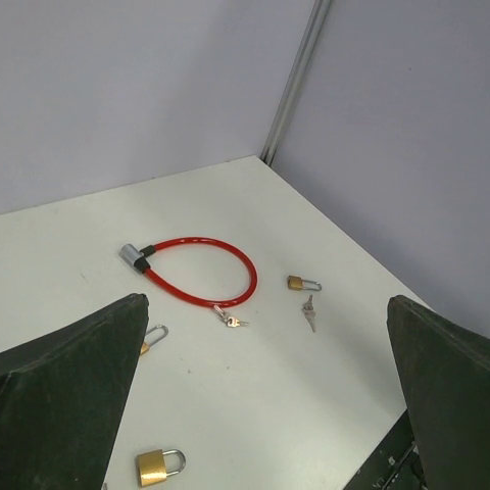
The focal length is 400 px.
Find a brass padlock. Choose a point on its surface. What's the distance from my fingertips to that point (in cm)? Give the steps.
Where the fingertips would meet: pixel (265, 300), depth ≈ 14.9 cm
Brass padlock: pixel (151, 463), depth ≈ 48.8 cm
Forward = object depth − fingertip depth = 48.8 − 14.9 = 33.9 cm
Right of the fingertips ≈ -15.0 cm
Down from the fingertips ≈ 24.7 cm
Straight-line distance = √(forward² + right² + down²) = √(33.9² + (-15.0)² + 24.7²) = 44.5 cm
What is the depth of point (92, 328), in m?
0.106
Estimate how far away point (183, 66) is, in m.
0.748
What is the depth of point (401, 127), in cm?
86.1
